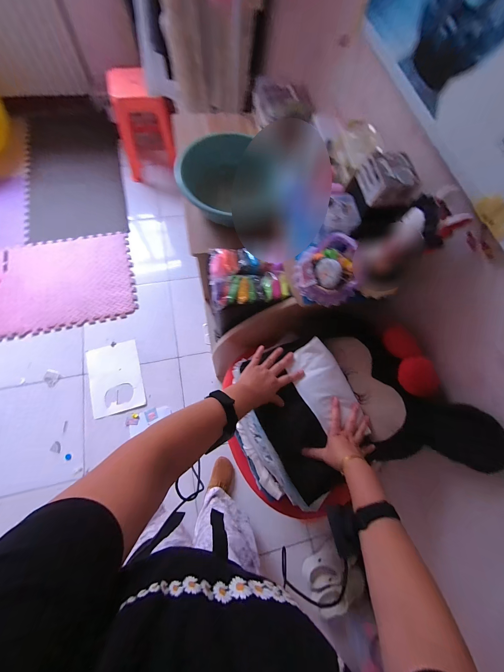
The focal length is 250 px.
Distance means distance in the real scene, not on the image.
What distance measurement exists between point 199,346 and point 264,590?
1.299 metres

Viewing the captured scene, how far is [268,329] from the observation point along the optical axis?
745mm

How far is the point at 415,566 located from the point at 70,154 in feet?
8.233

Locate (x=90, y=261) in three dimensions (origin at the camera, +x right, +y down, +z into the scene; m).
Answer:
(-1.061, -0.489, 1.613)

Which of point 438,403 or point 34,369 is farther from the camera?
point 34,369

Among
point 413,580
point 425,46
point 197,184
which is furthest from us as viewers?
point 197,184

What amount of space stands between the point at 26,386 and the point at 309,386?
1.632 meters

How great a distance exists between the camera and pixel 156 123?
160.8 cm

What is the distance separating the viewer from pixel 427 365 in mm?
535

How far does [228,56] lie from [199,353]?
1.635 m

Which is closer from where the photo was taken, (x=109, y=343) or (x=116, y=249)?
(x=109, y=343)

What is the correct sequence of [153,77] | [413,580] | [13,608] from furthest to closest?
[153,77] → [413,580] → [13,608]

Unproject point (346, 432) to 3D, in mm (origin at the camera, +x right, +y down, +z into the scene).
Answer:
(214, 219, 558)

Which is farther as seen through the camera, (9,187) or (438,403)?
(9,187)

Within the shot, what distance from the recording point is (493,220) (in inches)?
15.62

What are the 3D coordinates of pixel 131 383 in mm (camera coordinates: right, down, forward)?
(-684, 271, 1397)

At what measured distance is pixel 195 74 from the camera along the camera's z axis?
1.283 meters

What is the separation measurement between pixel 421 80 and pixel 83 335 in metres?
1.742

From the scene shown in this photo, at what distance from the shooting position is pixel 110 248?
165.7 centimetres

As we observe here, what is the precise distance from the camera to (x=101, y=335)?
149.4cm

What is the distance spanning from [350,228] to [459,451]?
0.561 m

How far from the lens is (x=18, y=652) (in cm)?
16.6

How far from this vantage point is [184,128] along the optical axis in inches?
39.10
